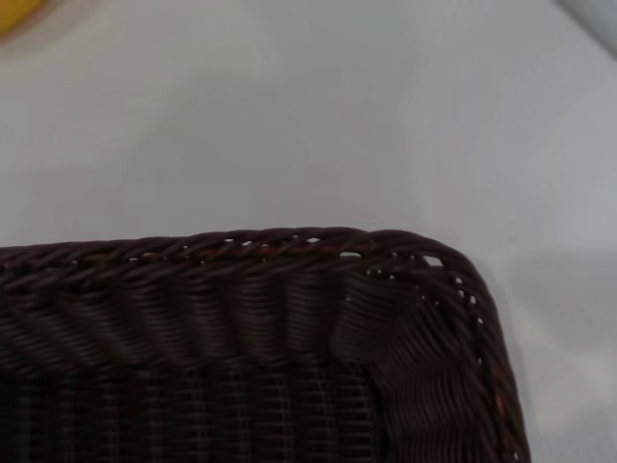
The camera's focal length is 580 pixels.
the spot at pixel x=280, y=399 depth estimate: 30.1 cm
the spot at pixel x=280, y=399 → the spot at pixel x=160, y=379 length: 6.3 cm
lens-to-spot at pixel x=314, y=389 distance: 30.3 cm
